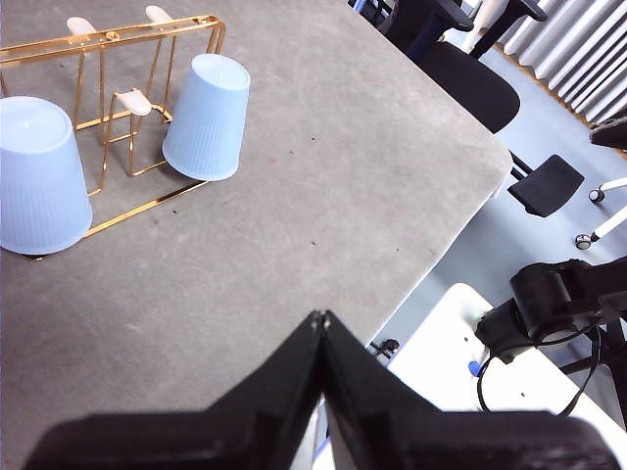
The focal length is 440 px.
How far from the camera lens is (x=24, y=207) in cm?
32.8

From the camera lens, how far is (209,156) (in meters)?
0.460

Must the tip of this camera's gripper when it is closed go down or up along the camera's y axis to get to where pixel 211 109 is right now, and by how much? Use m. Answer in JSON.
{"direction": "up", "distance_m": 0.148}

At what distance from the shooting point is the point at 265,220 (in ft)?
1.768

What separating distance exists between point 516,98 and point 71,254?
1666 millimetres

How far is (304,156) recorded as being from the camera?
2.057 ft

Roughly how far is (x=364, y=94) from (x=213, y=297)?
0.478 meters

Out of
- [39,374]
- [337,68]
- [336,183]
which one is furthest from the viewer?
[337,68]

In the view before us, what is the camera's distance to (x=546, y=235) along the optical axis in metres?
2.185

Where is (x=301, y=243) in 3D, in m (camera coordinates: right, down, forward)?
(-0.024, 0.009, 0.541)

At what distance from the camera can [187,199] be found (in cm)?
51.1

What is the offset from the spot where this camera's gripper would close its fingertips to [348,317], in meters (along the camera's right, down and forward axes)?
(0.032, 0.067, 0.375)

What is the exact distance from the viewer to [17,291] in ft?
1.274

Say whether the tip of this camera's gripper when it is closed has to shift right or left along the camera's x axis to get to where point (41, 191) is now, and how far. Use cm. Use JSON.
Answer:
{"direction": "left", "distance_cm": 20.3}

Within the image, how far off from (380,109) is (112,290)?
532 mm

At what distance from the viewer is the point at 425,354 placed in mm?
519

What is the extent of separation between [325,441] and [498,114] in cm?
145.2

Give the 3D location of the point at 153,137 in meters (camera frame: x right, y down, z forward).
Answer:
(-0.203, -0.119, 0.541)

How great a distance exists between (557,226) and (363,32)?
1.804 meters

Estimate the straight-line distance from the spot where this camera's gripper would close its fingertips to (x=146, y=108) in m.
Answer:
0.307

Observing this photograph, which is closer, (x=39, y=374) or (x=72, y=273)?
(x=39, y=374)

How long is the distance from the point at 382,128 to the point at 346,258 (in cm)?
28.3

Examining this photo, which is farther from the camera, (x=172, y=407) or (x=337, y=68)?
(x=337, y=68)

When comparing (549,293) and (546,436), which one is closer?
(546,436)

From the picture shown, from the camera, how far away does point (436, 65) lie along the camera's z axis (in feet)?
5.278

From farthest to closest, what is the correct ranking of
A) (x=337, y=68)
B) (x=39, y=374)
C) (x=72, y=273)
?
(x=337, y=68) → (x=72, y=273) → (x=39, y=374)

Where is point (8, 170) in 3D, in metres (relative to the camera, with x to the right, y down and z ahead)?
(-0.213, -0.044, 0.304)
